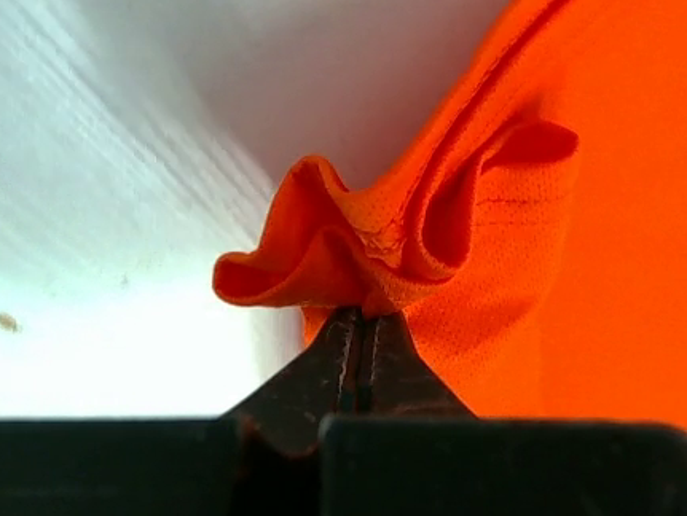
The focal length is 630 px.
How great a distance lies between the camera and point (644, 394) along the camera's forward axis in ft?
0.956

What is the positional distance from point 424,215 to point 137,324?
8.5 centimetres

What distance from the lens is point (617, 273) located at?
8.65 inches

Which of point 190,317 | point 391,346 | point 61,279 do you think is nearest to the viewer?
point 391,346

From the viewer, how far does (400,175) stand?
0.140 metres

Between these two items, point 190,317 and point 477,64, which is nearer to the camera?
point 477,64

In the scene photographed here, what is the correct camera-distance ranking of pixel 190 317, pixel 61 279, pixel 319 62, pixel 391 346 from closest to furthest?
1. pixel 391 346
2. pixel 319 62
3. pixel 61 279
4. pixel 190 317

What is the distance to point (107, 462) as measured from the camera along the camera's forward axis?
34mm

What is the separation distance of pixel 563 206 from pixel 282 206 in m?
0.076

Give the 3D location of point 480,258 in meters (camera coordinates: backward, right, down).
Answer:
(-0.165, 0.037, 0.000)

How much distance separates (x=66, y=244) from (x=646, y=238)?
18.1cm

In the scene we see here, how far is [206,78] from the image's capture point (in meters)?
0.130

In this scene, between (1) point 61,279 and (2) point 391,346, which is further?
(1) point 61,279

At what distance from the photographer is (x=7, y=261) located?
0.496 ft

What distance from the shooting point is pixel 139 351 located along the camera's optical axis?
184 mm

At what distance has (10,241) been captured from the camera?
14.7 cm

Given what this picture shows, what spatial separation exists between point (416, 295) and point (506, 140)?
1.77 inches

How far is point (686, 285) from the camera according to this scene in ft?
0.787

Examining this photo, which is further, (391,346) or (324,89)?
(324,89)

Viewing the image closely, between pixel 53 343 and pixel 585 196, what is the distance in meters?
0.158

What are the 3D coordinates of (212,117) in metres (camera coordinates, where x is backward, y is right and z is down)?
(-0.137, -0.028, -0.030)

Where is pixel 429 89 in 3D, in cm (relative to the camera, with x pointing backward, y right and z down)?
(-14.4, 2.0, -3.9)

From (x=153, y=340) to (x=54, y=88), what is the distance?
3.17 inches
